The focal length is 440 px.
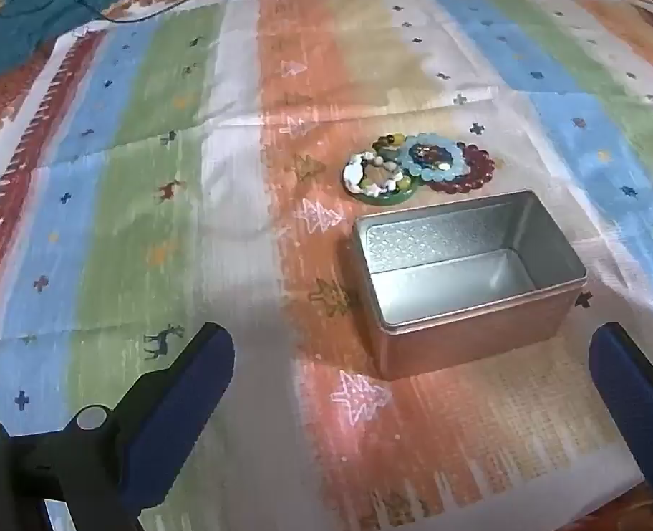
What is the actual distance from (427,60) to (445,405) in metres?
0.453

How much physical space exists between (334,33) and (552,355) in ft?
1.751

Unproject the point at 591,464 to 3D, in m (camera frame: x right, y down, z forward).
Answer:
(0.160, 0.135, 0.225)

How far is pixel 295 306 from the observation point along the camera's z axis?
32.5 centimetres

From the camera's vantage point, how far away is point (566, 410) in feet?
0.839

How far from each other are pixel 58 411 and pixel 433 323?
0.282m

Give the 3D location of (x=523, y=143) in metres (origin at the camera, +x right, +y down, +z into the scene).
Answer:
(0.210, -0.129, 0.426)

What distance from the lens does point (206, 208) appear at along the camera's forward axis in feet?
1.289

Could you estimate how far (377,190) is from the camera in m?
0.389

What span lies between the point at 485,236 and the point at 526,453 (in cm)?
17.0

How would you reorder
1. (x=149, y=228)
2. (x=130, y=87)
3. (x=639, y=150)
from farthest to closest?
(x=130, y=87)
(x=639, y=150)
(x=149, y=228)

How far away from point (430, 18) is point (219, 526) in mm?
718

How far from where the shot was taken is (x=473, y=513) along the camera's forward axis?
222mm

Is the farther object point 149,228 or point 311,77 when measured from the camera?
point 311,77

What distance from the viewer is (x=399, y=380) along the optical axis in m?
0.290

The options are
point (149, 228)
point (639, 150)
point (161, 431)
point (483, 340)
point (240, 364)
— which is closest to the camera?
point (161, 431)

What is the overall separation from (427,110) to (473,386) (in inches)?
12.54

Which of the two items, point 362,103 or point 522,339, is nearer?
point 522,339

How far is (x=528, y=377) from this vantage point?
0.278 metres

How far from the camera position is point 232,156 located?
0.434 metres

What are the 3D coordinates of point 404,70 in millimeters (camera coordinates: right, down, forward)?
(95, -249, 519)

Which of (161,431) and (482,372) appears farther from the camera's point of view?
(482,372)

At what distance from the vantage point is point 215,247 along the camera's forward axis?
36.5cm
